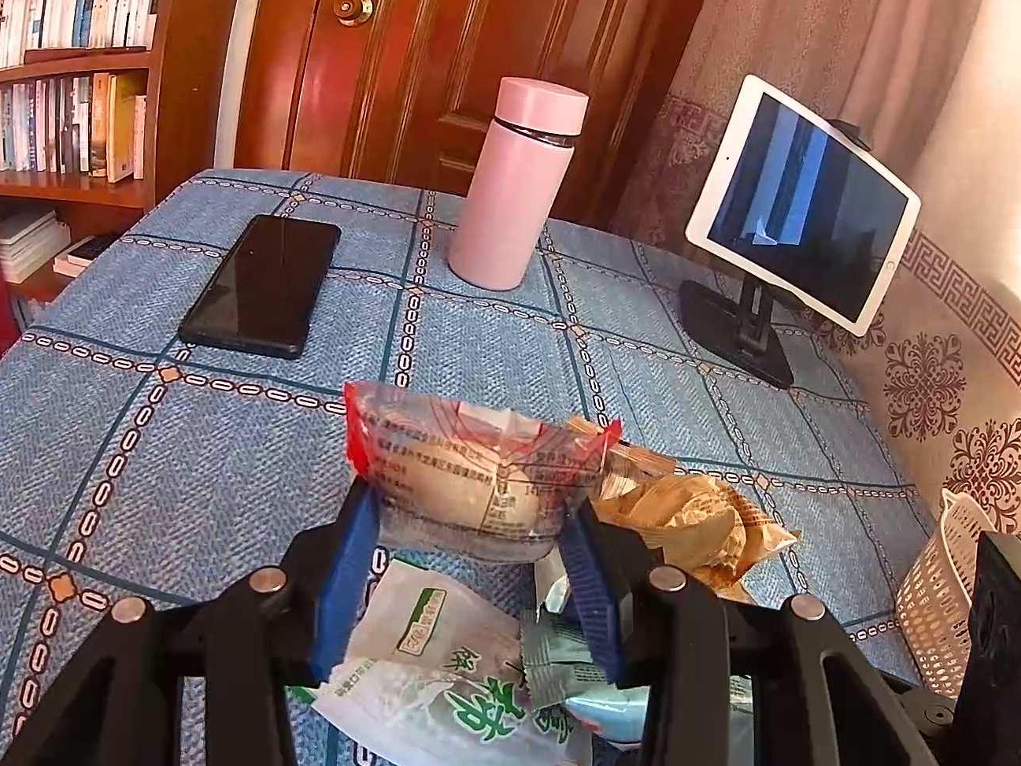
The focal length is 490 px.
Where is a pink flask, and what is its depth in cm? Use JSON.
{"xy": [536, 126], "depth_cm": 29.4}
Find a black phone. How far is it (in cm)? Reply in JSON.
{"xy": [256, 304], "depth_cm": 27.7}
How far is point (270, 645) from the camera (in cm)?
6.2
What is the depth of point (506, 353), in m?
0.316
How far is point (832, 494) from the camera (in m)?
0.295
